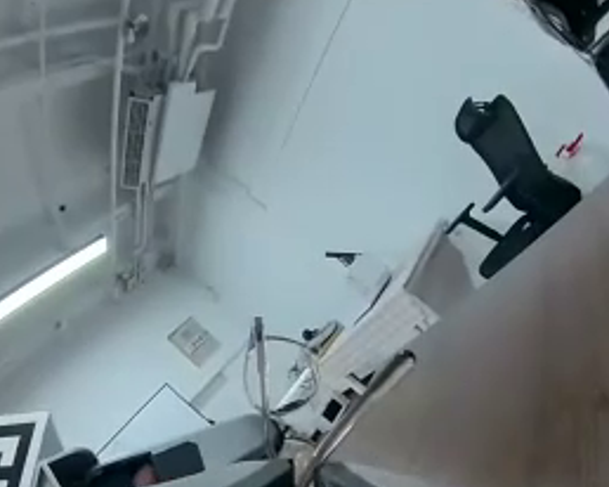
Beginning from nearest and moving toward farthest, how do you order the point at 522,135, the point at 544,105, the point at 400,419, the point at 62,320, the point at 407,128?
the point at 400,419
the point at 522,135
the point at 544,105
the point at 407,128
the point at 62,320

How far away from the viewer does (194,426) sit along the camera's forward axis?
3.058 meters

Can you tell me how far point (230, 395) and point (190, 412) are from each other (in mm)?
793

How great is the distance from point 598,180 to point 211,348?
403.3 centimetres

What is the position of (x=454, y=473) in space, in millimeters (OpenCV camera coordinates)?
(177, 265, 346)

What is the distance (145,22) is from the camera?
72.98 inches

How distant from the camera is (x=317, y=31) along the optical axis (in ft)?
7.856

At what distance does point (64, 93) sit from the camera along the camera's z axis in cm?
233.3

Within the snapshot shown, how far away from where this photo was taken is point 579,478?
0.661ft

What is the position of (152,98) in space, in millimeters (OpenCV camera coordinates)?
(-1085, -1062, 2426)

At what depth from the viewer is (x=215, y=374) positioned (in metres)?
3.947

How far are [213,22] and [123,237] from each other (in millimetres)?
2438

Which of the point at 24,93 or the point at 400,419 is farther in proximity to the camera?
the point at 24,93

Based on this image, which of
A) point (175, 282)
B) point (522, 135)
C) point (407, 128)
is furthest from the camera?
point (175, 282)

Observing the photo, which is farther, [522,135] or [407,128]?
[407,128]

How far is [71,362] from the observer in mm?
3392

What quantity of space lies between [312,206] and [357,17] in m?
1.508

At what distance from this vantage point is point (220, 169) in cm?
351.0

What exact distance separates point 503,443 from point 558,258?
0.320 meters

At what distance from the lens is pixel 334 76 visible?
8.152ft

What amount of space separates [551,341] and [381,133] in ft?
7.574

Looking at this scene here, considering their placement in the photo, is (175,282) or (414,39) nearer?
(414,39)

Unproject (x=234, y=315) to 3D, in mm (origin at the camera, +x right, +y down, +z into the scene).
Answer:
(-913, 927, 4535)
